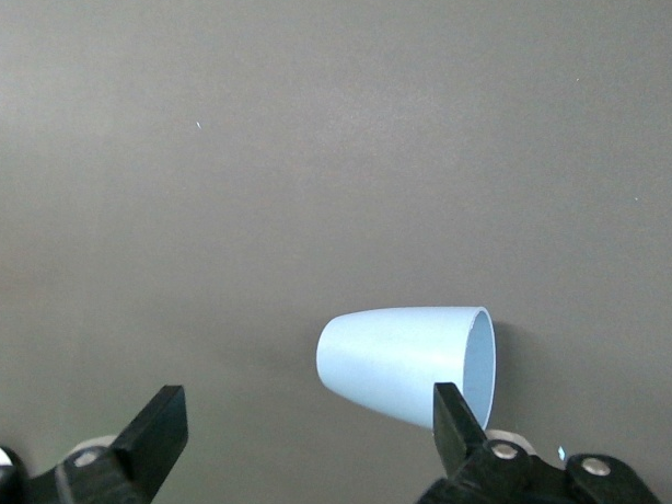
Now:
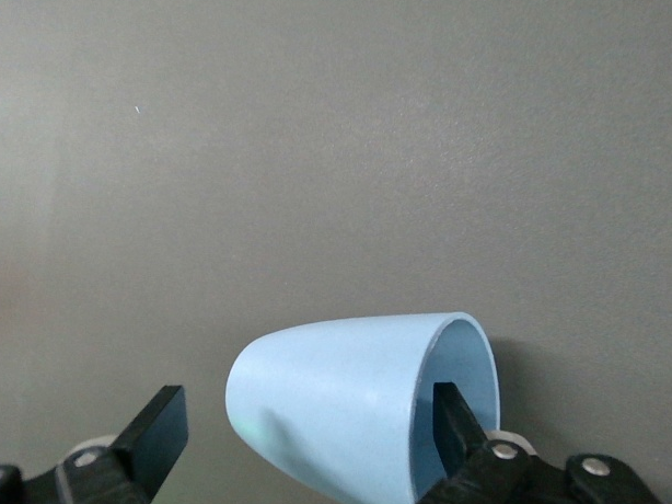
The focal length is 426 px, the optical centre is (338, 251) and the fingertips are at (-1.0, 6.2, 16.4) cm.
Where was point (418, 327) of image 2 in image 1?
[454, 318]
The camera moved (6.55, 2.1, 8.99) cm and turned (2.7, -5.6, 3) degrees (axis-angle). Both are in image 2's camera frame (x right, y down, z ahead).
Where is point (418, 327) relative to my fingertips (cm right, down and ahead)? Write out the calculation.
Match in image 1: (454, 318)
Lens distortion: small
Without the rotation = (454, 318) rotated by (-2.7, 5.6, -3) degrees = (505, 334)
Parallax in x = 505 - 418 = 87 px
Pixels from centre = 505 - 338 = 167 px
Depth = (focal length * move right - pixels from centre * move ahead) / parallax = (426 * 6.55 - 167 * 8.99) / 87 = (2790.3 - 1501.33) / 87 = 1288.97 / 87 = 14.8 cm
Right of the camera = (x - centre x) * depth / focal length = (418 - 338) * 14.8 / 426 = 2.8 cm
Down from the camera = (y - centre y) * depth / focal length = (327 - 251) * 14.8 / 426 = 2.6 cm
From the fingertips = (right, down, depth) - fingertips = (2.8, 2.6, 14.8) - (-1.0, 6.2, 16.4) = (3.8, -3.6, -1.6) cm
Between the fingers? no
